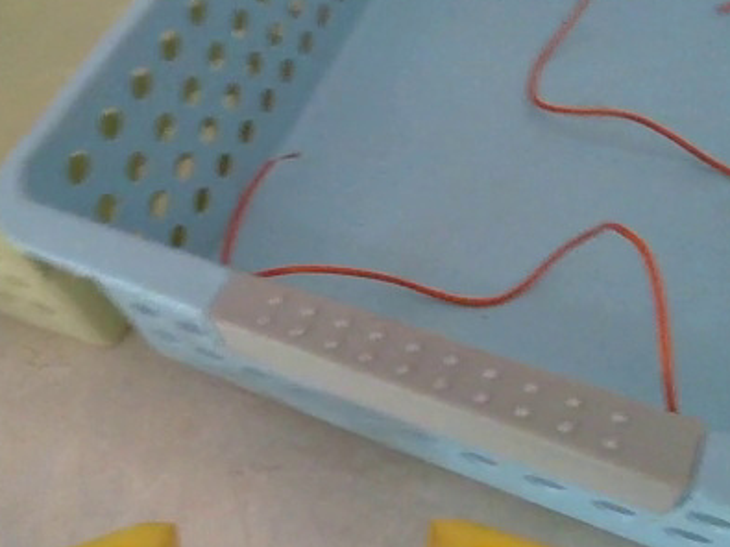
Check whether the distance from the camera to the blue basket at (446, 394) is below 30 centimetres. Yes
I'm checking: the spot at (607, 303) further than 39 centimetres from the camera? No
the depth at the spot at (398, 359)? No need to be exact. Write numbers in words. Twelve centimetres
